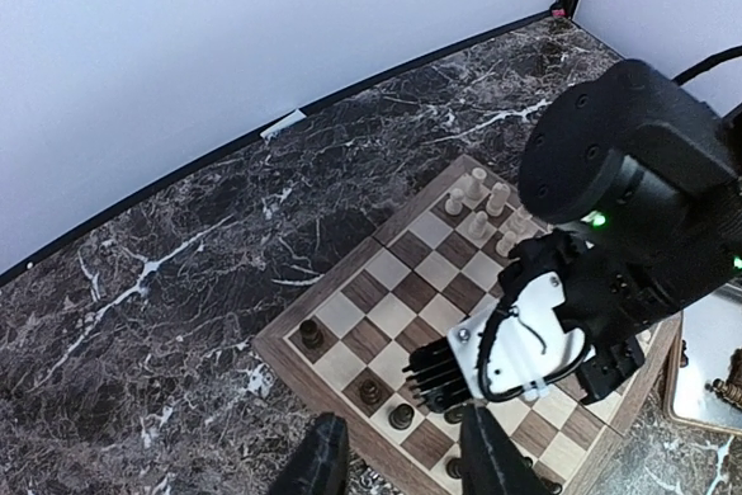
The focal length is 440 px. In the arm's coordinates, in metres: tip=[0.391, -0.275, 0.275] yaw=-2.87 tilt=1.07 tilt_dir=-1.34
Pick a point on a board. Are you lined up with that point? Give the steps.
Board: at (419, 277)
Going straight down, the gripper lands at: (378, 465)
Error right in the picture ≈ 0.033 m
Error up in the picture ≈ 0.159 m
Picture right, in the arm's axes = (cos(yaw), sin(yaw)) = (cos(-2.87), sin(-2.87)) = (-0.963, -0.268)
Picture up, in the arm's axes = (-sin(yaw), cos(yaw)) = (0.268, -0.963)
Move = error right · picture right + error up · picture up = 0.033 · (-0.963, -0.268) + 0.159 · (0.268, -0.963) = (0.011, -0.162) m
Target = tip + move = (0.391, -0.275) + (0.011, -0.162) = (0.402, -0.437) m
Length of the move = √(0.011² + (-0.162)²) = 0.162 m
Lined up (within 0.02 m)? 0.162 ≥ 0.02, so no
